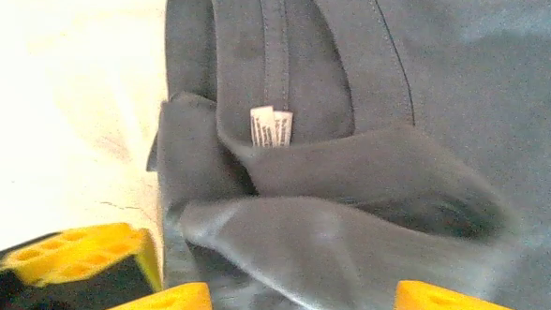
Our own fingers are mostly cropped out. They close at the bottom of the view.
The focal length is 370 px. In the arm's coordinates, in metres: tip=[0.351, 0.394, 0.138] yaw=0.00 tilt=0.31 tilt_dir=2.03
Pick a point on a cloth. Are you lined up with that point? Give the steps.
Cloth: at (438, 165)
Where the gripper would land: (324, 208)
Offset right in the picture ≈ 0.049 m
Offset up in the picture ≈ 0.021 m
Picture right, in the arm's axes = (cos(yaw), sin(yaw)) = (cos(0.00), sin(0.00)) = (1.000, 0.000)
Picture up, in the arm's axes = (-sin(yaw), cos(yaw)) = (0.000, 1.000)
Move = offset right × picture right + offset up × picture up = 0.049 × (1.000, 0.000) + 0.021 × (0.000, 1.000) = (0.049, 0.021) m
Goal = tip + move = (0.351, 0.394) + (0.049, 0.021) = (0.400, 0.415) m
Length of the move = √(0.049² + 0.021²) = 0.053 m
Lined up (within 0.02 m)? 0.053 ≥ 0.02, so no
